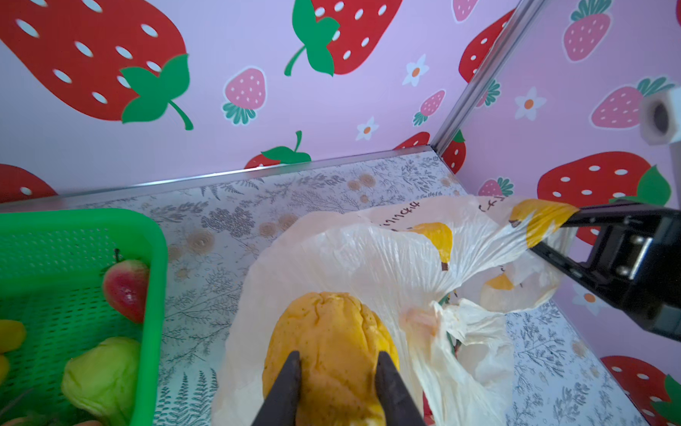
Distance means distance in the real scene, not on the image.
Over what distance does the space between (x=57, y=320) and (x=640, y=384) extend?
95.4 centimetres

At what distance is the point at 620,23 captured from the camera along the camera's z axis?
17.00 inches

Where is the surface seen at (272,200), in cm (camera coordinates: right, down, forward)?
(-13.1, -2.2, 49.3)

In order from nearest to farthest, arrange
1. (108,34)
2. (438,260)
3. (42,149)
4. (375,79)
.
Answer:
(438,260)
(108,34)
(42,149)
(375,79)

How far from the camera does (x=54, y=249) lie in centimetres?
30.1

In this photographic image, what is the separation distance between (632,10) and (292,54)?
1.797ft

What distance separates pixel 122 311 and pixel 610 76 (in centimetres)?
81.4

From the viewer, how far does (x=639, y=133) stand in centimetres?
43.0

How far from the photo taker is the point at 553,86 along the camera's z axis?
0.522m

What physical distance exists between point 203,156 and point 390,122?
41.8 cm

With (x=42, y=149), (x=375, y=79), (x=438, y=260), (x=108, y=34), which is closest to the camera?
(x=438, y=260)

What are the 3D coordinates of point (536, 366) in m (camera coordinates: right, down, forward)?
(0.345, 0.252, 0.445)

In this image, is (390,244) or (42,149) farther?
(42,149)

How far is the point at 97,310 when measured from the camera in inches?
12.66

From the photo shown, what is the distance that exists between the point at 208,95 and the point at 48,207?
289 millimetres

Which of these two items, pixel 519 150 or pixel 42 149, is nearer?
pixel 42 149

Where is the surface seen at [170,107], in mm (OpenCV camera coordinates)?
(-257, -149, 389)

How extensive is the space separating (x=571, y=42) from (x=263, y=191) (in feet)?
2.096

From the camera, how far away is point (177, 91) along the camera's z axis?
0.378 metres

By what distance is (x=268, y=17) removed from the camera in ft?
1.183

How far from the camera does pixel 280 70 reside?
42.2cm

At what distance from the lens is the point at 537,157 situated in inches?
22.28

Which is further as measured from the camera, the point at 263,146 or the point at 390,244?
the point at 263,146
